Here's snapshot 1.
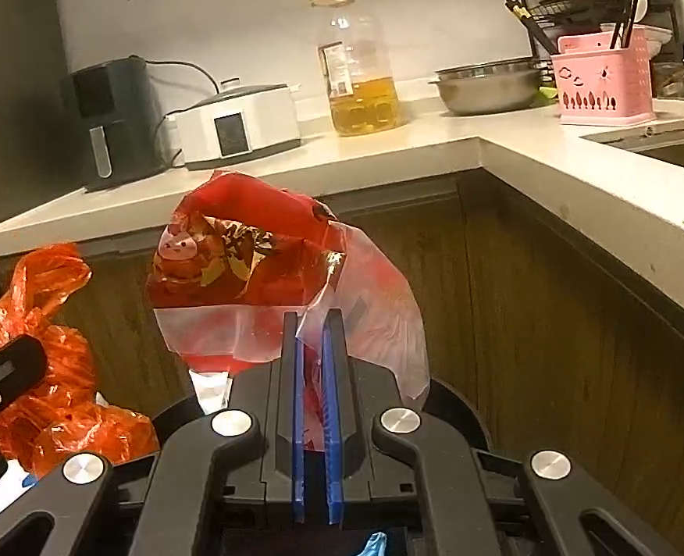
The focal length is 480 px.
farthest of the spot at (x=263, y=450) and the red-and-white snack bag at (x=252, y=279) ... the red-and-white snack bag at (x=252, y=279)
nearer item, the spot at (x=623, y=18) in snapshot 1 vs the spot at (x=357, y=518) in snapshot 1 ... the spot at (x=357, y=518) in snapshot 1
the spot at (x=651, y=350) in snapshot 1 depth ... 12 in
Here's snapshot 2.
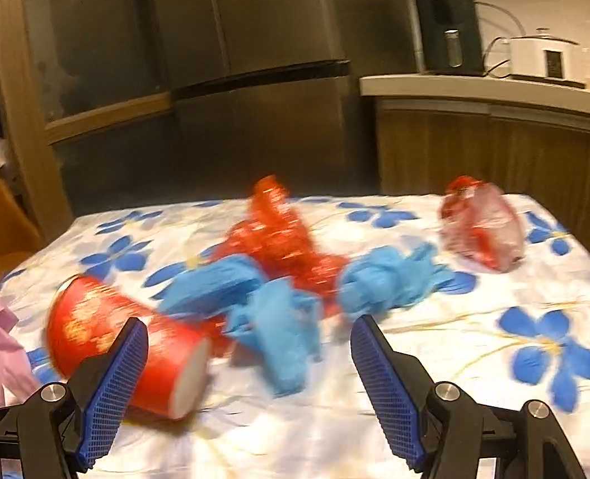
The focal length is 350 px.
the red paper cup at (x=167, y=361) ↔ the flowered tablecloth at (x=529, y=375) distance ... 8 in
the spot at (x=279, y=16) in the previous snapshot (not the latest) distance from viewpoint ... 44 in
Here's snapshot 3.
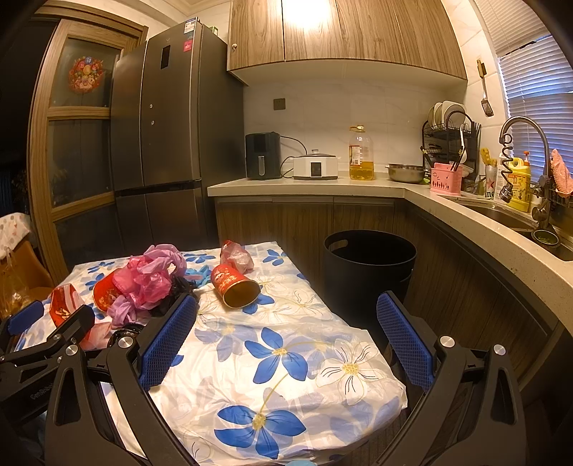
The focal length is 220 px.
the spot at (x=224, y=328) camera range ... 13 in
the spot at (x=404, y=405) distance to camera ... 7 in
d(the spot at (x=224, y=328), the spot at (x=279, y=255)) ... 14 in
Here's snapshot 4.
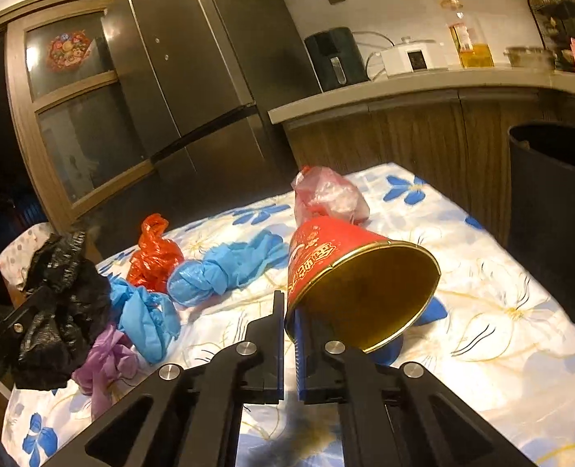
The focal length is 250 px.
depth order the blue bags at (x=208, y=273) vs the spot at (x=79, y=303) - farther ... the blue bags at (x=208, y=273)
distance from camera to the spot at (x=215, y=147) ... 35 in
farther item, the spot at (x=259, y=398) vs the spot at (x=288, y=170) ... the spot at (x=288, y=170)
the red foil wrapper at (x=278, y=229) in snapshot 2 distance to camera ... 10 in
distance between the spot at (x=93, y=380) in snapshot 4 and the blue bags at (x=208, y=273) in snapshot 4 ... 6 in
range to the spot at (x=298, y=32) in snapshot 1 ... 44 in
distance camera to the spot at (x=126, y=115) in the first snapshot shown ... 40 in
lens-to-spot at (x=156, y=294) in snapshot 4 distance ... 8 in
